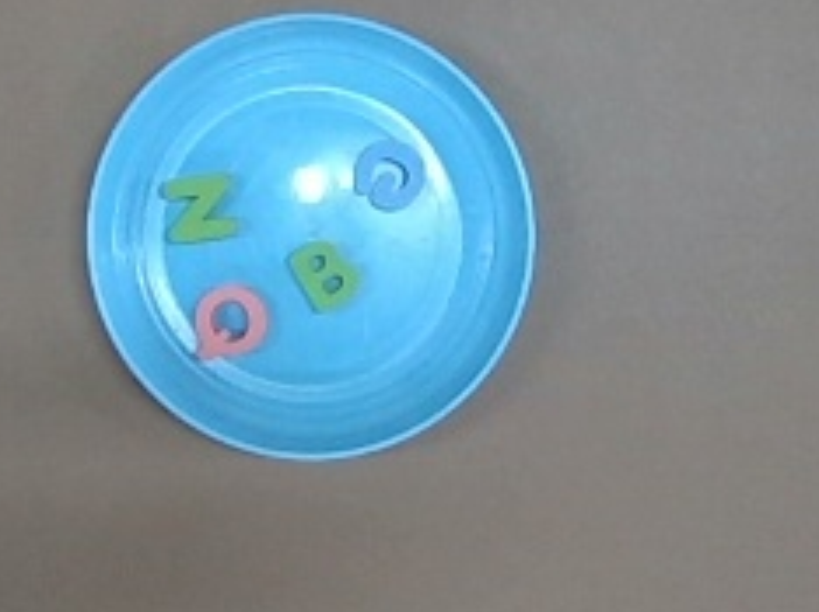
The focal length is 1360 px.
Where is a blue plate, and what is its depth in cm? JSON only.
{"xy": [313, 403], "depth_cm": 61.6}
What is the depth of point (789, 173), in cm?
62.7
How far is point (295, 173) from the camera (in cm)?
62.0
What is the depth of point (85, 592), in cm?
62.8
